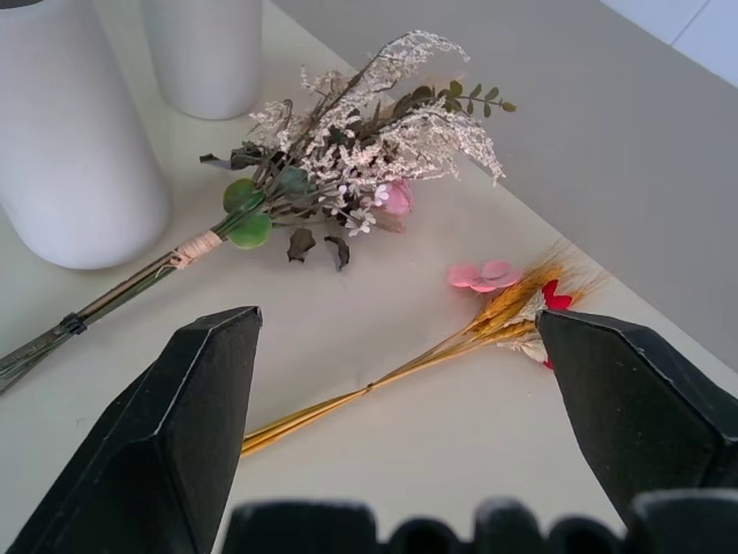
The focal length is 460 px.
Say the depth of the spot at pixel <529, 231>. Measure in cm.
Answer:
40.6 cm.
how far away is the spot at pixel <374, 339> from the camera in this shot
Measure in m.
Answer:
0.313 m.
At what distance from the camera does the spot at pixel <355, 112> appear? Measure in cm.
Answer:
29.1 cm.
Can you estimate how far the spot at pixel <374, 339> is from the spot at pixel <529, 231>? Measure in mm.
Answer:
189 mm.
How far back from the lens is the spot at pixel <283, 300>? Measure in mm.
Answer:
312 mm.
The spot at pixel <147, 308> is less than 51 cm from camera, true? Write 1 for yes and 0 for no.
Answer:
1
